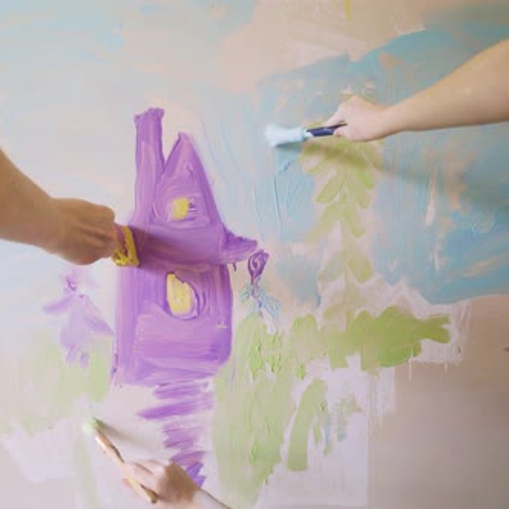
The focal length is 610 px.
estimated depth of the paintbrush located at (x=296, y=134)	1.28 metres
